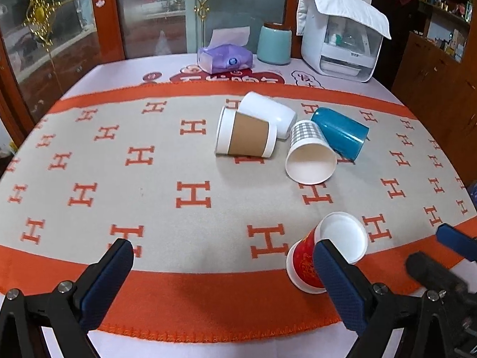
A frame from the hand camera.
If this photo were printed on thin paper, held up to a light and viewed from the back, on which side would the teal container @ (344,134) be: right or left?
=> left
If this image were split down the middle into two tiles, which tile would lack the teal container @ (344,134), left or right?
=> left
